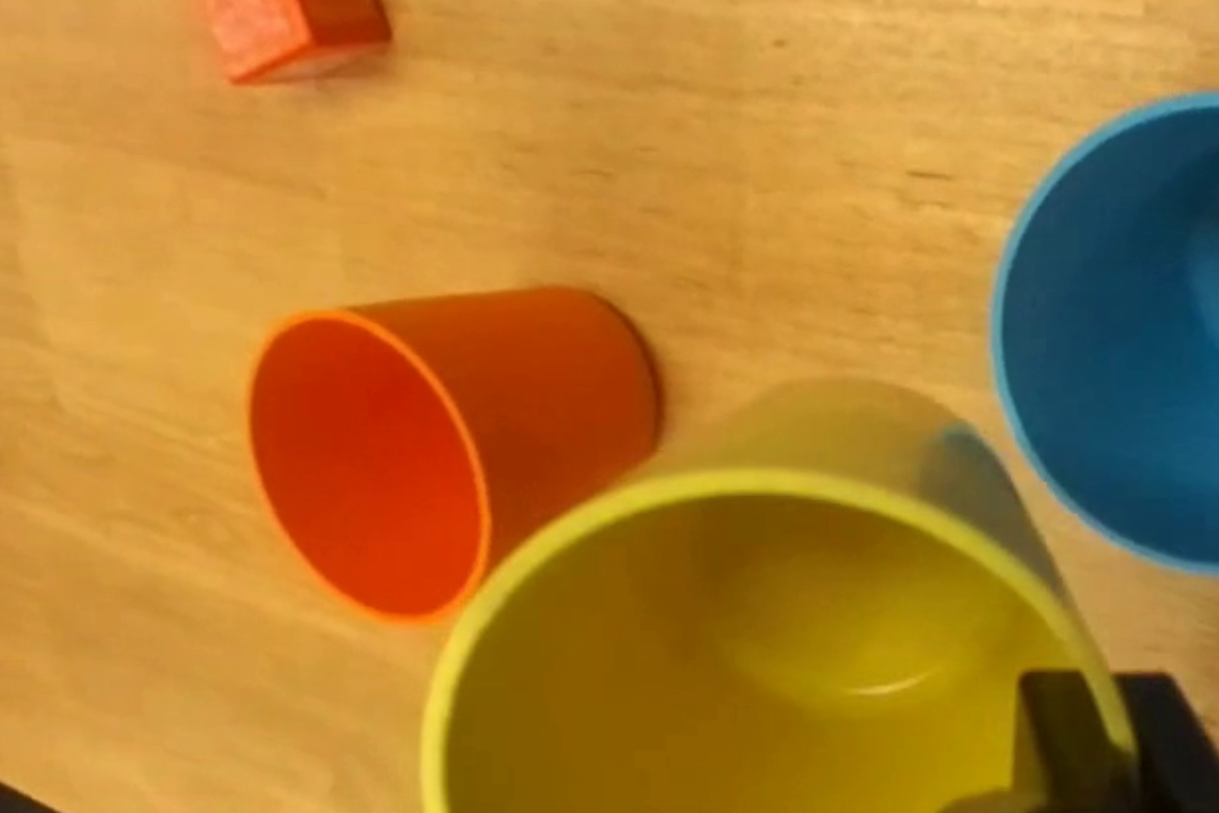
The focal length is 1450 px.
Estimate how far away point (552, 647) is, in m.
0.19
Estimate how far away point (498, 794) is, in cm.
17.8
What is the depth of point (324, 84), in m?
0.41
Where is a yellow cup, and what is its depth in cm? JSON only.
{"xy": [740, 649], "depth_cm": 23.5}
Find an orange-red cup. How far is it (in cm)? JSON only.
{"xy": [502, 427], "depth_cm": 33.8}
